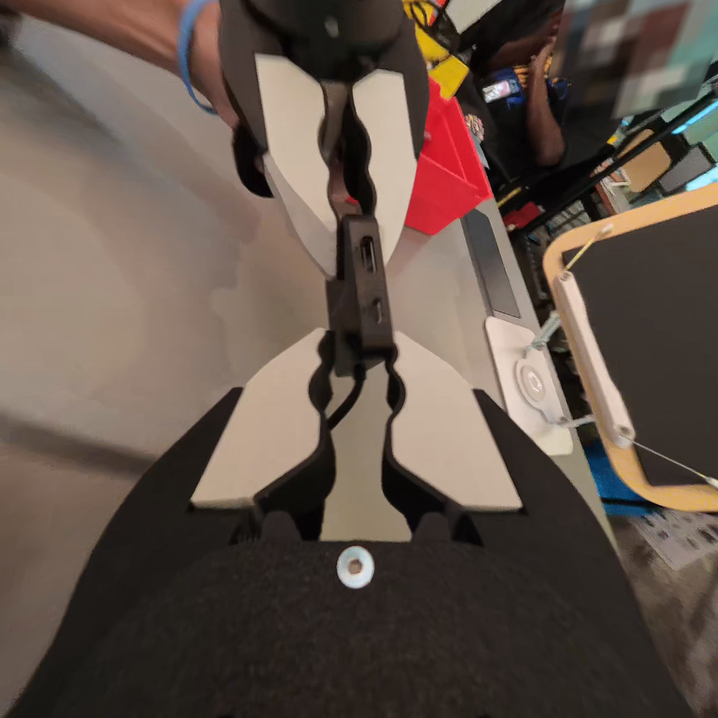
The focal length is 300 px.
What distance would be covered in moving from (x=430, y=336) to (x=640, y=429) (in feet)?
0.784

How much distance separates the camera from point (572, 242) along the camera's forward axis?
1.309 feet

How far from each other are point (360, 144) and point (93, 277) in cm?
20.7

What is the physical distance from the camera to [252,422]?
80 mm

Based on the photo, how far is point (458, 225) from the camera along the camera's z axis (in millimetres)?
569

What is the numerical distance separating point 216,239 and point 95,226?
8.5 cm

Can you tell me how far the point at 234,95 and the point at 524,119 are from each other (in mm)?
1411

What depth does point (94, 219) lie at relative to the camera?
0.746 feet

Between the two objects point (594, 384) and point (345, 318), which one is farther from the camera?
point (594, 384)

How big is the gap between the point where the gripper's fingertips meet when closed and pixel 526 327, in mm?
543

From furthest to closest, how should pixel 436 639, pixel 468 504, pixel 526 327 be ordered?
pixel 526 327 → pixel 468 504 → pixel 436 639

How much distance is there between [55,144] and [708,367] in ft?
2.012

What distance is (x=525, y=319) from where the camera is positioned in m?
0.588

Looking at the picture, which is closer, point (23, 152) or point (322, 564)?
point (322, 564)

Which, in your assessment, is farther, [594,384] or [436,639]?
[594,384]

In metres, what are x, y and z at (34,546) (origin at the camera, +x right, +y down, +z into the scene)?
(-0.169, 0.097, 0.157)

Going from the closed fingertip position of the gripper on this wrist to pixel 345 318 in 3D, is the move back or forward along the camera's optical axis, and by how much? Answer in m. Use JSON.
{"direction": "back", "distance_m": 0.019}

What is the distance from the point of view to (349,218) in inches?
4.70

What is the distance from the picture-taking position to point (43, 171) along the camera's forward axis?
0.722 ft

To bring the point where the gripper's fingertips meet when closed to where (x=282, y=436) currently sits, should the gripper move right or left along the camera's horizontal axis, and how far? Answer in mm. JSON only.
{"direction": "left", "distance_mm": 19}

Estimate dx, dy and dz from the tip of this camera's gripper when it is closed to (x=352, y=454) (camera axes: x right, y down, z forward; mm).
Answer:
(-5, 98, 135)

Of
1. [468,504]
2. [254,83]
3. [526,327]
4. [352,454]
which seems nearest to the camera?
[468,504]

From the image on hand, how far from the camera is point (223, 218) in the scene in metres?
0.291

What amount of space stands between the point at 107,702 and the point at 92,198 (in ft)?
1.018

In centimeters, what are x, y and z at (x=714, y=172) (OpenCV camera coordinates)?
(473.7, -249.0, 401.5)

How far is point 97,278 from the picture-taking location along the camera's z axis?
21.5 centimetres

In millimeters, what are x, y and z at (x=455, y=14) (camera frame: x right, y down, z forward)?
(1171, -4169, 3648)
